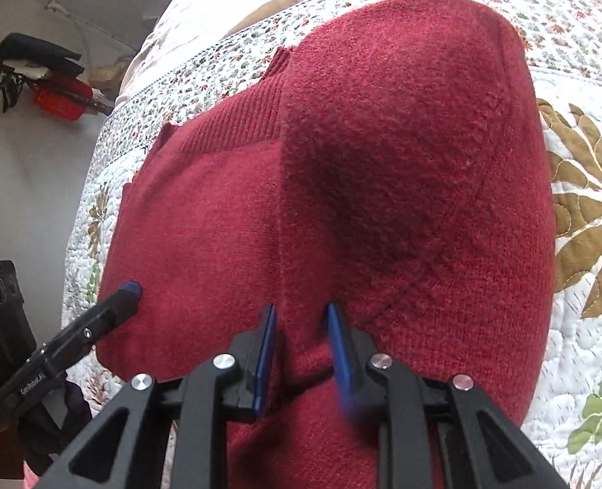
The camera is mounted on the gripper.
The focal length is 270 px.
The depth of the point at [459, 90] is 90mm.
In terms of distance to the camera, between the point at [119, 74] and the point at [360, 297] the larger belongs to the point at [119, 74].
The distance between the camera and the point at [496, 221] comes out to 96mm.
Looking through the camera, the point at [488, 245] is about 97mm away.
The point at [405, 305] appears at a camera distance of 109mm.
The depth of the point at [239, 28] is 286mm.
